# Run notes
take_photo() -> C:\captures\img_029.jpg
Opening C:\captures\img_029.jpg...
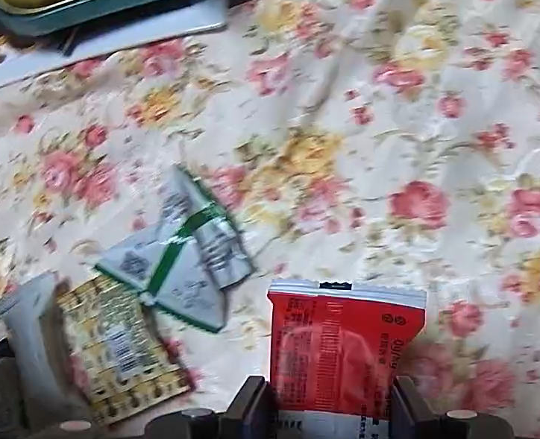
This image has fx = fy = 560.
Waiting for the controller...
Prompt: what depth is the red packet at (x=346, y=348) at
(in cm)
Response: 13.5cm

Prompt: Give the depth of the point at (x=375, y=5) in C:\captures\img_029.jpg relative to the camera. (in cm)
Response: 26.1cm

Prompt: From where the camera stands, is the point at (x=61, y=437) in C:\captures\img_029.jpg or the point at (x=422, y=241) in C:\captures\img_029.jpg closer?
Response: The point at (x=61, y=437) in C:\captures\img_029.jpg

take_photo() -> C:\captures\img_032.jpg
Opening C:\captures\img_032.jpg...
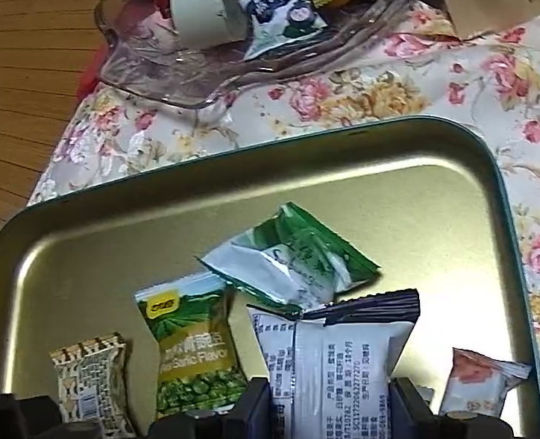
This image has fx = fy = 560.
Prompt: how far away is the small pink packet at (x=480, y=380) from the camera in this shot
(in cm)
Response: 20.5cm

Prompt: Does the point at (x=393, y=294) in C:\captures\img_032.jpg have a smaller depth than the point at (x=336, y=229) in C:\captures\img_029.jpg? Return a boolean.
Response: True

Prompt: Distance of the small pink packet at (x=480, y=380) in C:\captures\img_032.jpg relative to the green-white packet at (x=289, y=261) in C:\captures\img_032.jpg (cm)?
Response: 9.4cm

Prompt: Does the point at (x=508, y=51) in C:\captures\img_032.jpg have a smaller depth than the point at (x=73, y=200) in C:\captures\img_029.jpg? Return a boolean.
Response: True

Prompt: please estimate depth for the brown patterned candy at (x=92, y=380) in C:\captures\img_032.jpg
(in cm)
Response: 26.5cm

